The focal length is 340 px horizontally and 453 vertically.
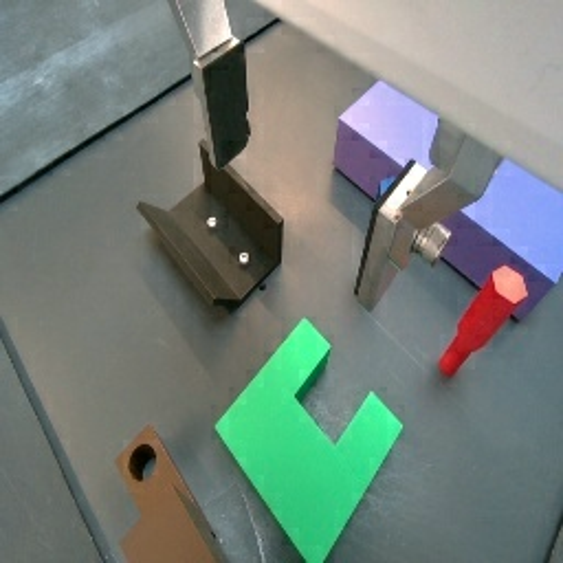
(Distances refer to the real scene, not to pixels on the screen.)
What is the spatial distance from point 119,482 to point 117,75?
1.222 ft

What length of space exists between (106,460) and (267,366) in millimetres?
139

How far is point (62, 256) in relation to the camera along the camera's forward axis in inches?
14.04

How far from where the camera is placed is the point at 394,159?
34.3 cm

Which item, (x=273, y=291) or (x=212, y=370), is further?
(x=273, y=291)

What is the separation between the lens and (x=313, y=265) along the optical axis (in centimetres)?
35.3

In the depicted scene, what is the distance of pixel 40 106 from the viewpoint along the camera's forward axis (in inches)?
15.73

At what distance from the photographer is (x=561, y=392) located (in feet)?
0.973

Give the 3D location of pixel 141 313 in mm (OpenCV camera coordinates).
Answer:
(-128, 23, 328)

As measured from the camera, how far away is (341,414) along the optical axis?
28.7 cm

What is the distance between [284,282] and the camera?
0.344 meters

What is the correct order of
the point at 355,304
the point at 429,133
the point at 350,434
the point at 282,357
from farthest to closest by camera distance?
the point at 429,133 > the point at 355,304 > the point at 282,357 > the point at 350,434

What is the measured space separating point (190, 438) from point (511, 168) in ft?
1.179

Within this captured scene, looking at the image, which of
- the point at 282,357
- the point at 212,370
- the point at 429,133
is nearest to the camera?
the point at 282,357

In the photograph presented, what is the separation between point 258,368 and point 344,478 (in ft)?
0.335

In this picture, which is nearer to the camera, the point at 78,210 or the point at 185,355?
the point at 185,355

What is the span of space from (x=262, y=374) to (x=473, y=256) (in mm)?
219

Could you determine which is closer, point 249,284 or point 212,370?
point 212,370

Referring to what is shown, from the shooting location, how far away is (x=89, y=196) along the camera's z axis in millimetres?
393

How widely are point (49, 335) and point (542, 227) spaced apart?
457 mm

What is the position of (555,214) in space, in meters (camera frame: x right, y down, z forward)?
(0.257, -0.046, 0.312)

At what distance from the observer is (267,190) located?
0.398m

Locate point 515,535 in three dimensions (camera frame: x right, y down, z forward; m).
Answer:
(0.176, 0.140, 0.250)
